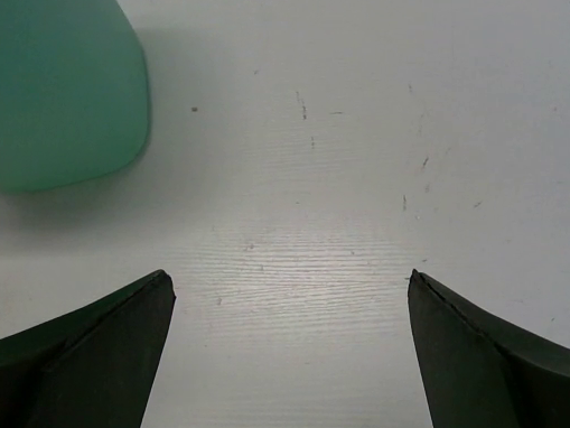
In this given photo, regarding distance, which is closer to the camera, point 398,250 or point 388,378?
point 388,378

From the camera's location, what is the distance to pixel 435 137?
0.41 meters

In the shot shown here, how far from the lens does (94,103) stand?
0.38 metres

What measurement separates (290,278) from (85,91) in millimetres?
225

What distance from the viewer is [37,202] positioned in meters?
0.45

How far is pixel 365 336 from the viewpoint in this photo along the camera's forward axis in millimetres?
358

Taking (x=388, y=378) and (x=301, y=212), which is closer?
(x=388, y=378)

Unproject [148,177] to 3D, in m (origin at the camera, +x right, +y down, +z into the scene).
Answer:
(-0.133, -0.035, 0.436)

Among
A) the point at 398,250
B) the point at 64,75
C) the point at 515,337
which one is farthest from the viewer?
the point at 398,250

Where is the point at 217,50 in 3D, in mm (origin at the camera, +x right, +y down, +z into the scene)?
(-70, -171, 471)

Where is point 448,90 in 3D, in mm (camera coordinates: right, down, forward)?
(158, -119, 419)

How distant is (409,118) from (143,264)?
28.4 centimetres

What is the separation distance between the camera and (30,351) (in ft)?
0.27

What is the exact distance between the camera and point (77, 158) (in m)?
0.42

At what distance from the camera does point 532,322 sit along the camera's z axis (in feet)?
1.12

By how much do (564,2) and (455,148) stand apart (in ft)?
0.65

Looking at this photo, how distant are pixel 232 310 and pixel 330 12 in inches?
12.63

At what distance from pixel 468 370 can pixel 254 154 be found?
13.92 inches

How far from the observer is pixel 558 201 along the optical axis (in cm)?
37.0

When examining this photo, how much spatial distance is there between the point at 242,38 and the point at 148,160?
0.533ft

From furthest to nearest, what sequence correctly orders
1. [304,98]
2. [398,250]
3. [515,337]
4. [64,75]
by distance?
[304,98] → [398,250] → [64,75] → [515,337]

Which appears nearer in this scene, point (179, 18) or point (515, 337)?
point (515, 337)

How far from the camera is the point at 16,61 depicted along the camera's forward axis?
0.30 m
